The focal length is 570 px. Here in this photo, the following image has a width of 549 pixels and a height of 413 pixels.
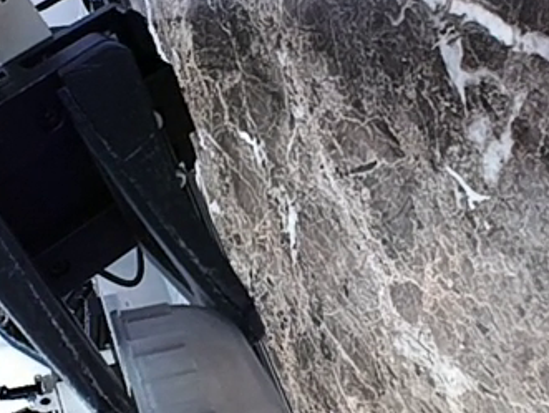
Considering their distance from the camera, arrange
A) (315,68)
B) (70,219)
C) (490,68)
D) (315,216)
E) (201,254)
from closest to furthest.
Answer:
1. (201,254)
2. (490,68)
3. (70,219)
4. (315,68)
5. (315,216)

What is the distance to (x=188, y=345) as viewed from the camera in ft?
0.322

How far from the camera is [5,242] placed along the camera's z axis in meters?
0.113

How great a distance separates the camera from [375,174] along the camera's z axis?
0.195m

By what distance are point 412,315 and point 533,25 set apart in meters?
0.104

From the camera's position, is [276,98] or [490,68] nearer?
[490,68]

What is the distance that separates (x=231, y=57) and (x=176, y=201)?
0.178 m

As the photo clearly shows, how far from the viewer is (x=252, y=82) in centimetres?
26.6

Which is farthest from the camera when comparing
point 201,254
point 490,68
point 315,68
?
point 315,68

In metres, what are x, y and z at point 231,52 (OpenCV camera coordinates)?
(-0.021, -0.078, 0.281)

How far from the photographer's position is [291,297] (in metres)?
0.268

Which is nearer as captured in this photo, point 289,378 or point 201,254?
point 201,254

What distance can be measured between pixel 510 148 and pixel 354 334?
0.110m

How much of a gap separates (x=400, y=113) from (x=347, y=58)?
0.033 metres

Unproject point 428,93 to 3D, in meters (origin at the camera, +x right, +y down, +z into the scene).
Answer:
(0.047, -0.033, 0.164)

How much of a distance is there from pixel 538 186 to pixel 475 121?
0.027m

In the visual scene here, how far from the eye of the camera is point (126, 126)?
12.7cm

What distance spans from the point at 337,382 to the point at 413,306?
2.79 inches

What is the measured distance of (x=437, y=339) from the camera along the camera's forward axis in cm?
17.9

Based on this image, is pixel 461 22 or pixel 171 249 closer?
pixel 171 249

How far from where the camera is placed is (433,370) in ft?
0.601

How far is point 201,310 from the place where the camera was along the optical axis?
0.110 meters

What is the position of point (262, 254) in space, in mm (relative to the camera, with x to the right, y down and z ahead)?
(-6, 25, 290)
